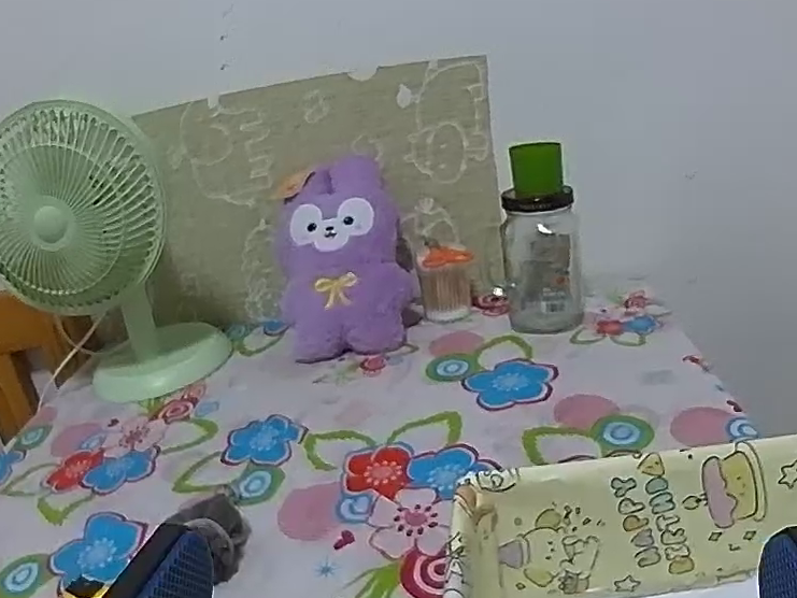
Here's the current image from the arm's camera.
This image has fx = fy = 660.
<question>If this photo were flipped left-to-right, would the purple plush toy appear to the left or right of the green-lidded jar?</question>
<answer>Right</answer>
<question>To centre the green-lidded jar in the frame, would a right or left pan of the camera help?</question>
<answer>Right</answer>
